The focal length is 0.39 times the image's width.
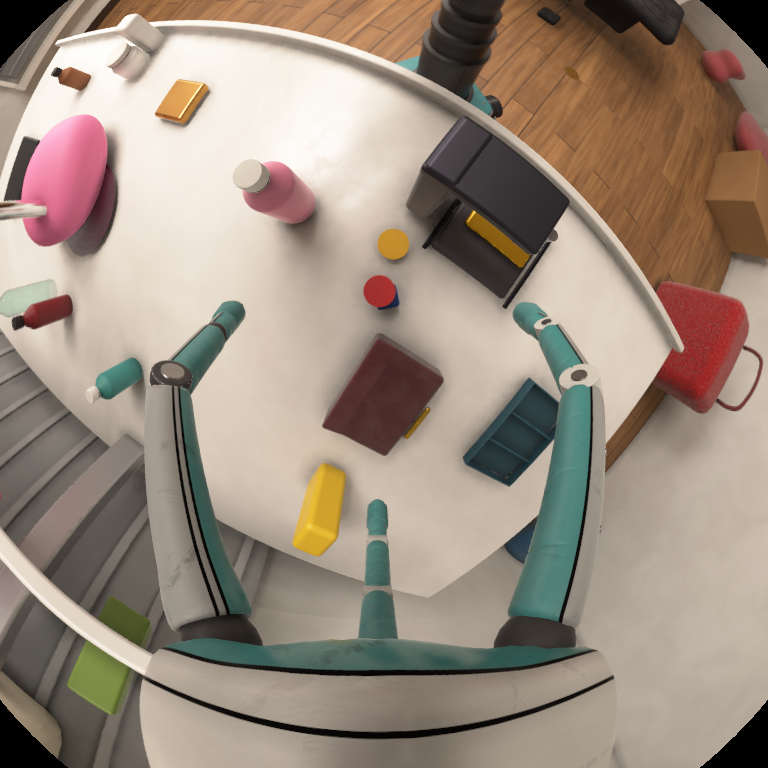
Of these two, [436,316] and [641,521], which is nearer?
[436,316]

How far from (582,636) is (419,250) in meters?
2.15

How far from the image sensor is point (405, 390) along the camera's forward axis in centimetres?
47.5

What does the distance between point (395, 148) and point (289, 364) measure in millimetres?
407

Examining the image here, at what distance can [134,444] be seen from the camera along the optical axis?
56.5cm

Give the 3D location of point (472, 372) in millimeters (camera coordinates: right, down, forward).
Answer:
(158, -20, 518)

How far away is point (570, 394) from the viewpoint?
76 mm

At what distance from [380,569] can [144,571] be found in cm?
77.9

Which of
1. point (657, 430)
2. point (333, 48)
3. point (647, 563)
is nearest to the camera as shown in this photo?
point (333, 48)

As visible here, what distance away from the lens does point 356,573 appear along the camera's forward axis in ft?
2.49

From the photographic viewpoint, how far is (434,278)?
0.46 meters

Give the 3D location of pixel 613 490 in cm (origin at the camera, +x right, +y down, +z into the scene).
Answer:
(154.0, 71.5, 151.0)

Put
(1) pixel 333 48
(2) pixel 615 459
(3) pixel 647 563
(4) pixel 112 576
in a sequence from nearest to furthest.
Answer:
(1) pixel 333 48, (4) pixel 112 576, (3) pixel 647 563, (2) pixel 615 459

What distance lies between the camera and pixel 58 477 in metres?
0.45

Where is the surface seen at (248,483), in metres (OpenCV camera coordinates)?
(-0.312, 0.229, 0.617)

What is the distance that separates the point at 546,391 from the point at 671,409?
1.78 meters

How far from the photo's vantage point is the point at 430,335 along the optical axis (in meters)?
0.49

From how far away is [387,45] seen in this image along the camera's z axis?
719 millimetres

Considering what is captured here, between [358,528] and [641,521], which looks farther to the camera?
[641,521]

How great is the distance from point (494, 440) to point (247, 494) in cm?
56.6

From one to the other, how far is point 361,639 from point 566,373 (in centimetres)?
9.1

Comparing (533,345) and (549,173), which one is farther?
(533,345)

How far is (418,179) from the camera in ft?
0.84
